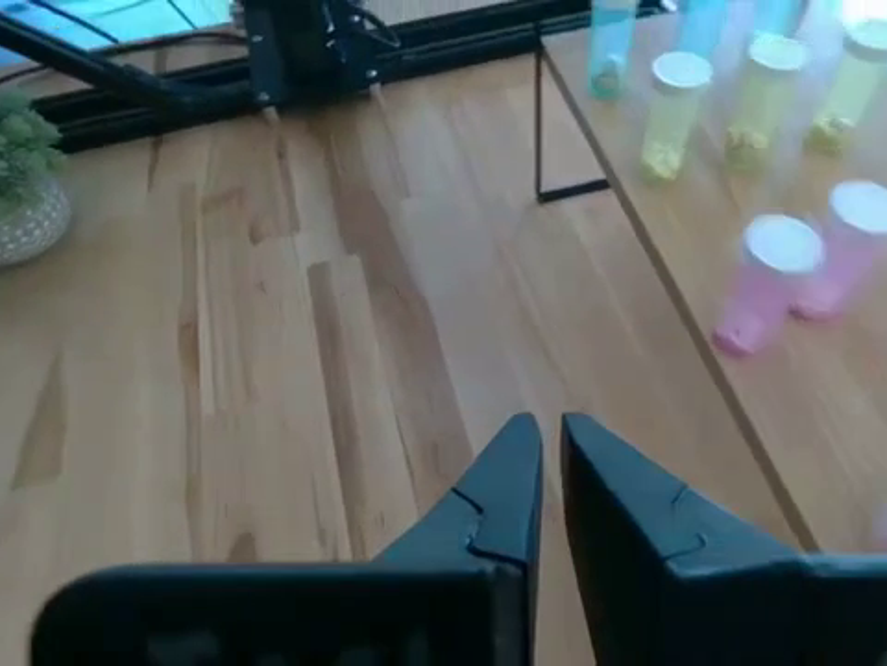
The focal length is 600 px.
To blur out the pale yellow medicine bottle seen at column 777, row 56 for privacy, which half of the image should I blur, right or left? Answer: right
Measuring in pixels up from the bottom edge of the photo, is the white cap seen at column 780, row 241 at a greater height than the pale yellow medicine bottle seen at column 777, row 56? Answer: no
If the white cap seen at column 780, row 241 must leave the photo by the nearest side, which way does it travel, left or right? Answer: right
